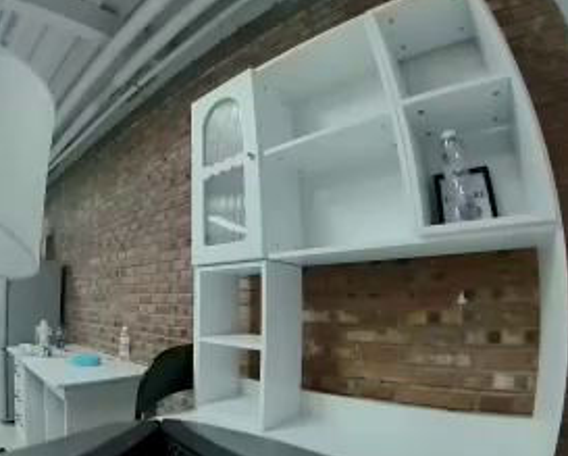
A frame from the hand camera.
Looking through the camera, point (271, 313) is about 89.6 centimetres away.
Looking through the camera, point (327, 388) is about 103.8 centimetres away.
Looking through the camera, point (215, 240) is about 100.4 centimetres away.
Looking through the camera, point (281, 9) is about 141.2 centimetres away.
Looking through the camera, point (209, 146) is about 109.1 centimetres away.
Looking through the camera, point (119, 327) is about 173.5 centimetres away.
